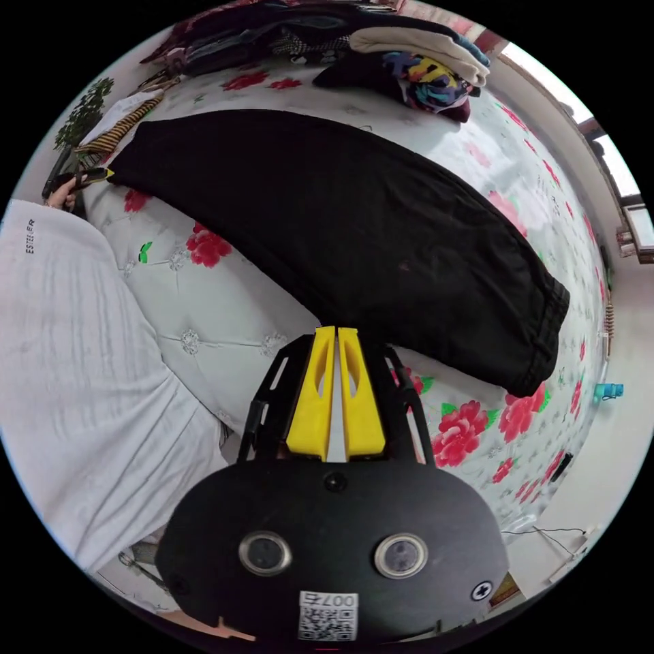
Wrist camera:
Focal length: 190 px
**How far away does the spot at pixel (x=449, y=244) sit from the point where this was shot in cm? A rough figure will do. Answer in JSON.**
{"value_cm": 23}

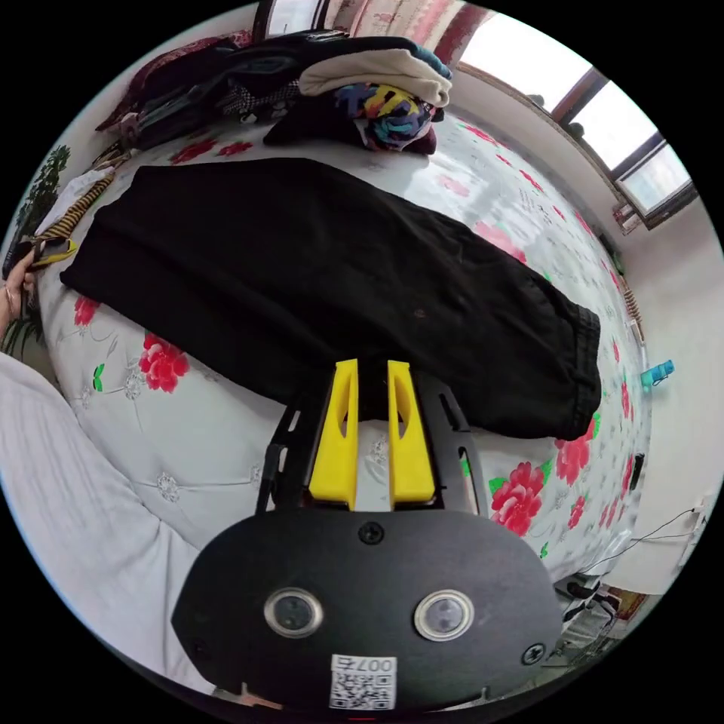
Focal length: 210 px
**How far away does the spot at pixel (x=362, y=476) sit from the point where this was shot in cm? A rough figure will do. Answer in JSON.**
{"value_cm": 20}

